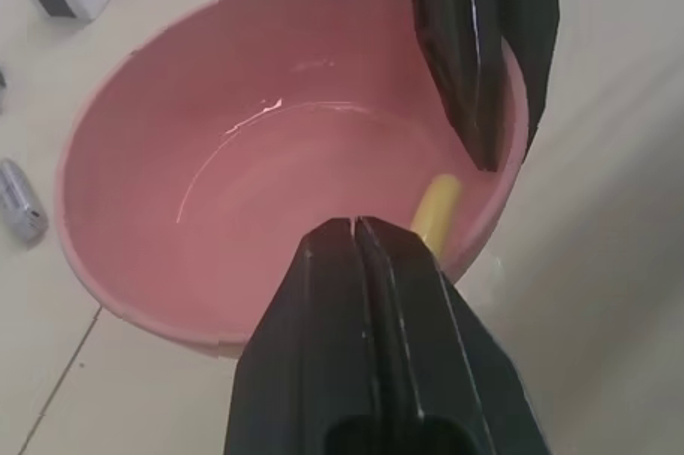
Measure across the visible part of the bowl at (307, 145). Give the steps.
Real span ≈ 12.4 cm
Edge pixels: (56, 220), (522, 83)
Apparent span = √((522 − 56)² + (220 − 83)²) = 486 px
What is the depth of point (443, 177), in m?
0.163
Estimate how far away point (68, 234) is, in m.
0.151
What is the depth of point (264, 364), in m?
0.062
